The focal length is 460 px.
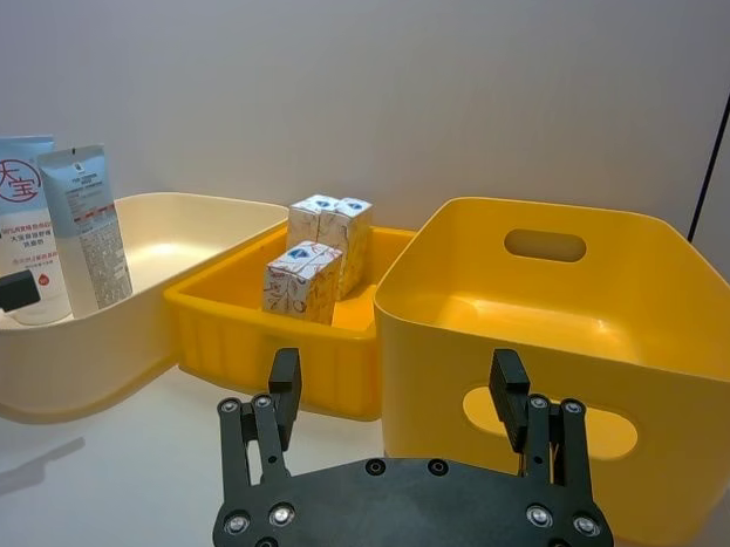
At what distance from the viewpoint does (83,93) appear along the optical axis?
63.7 cm

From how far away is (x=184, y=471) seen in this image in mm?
291

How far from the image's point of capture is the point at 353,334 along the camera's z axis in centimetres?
30.8

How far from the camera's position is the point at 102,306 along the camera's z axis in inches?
15.22

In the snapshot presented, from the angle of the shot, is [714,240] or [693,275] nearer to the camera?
[693,275]

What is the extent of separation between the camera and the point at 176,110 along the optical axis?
59.4 centimetres

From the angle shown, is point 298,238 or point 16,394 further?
point 298,238

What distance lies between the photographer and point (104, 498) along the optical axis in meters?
0.272

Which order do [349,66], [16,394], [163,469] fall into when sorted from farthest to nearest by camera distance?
1. [349,66]
2. [16,394]
3. [163,469]

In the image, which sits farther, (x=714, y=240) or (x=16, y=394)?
(x=714, y=240)

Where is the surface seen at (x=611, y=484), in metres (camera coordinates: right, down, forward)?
(0.125, 0.107, 0.231)

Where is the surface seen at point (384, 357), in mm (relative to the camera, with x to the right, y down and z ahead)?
(11, 46, 254)

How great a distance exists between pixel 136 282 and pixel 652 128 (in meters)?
0.565

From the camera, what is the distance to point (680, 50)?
38.5 centimetres

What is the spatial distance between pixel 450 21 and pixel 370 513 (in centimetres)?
45.8

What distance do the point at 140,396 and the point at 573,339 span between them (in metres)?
0.392

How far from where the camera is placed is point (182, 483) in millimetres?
283

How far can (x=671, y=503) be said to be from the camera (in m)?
0.224

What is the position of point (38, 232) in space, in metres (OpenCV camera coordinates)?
(-0.306, -0.038, 0.429)

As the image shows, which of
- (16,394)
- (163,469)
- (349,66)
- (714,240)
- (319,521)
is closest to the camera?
(319,521)

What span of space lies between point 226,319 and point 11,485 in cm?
15.9

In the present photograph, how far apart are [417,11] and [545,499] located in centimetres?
46.3

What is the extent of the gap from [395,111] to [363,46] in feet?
0.245
